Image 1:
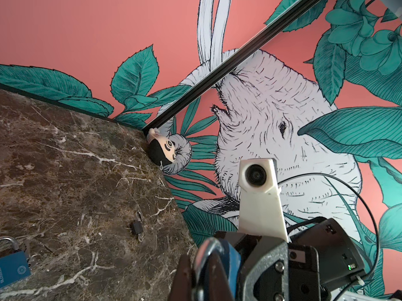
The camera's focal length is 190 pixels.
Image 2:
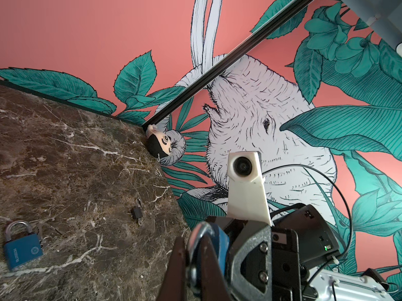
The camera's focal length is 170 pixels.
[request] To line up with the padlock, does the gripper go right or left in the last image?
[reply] left
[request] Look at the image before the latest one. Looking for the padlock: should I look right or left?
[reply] left
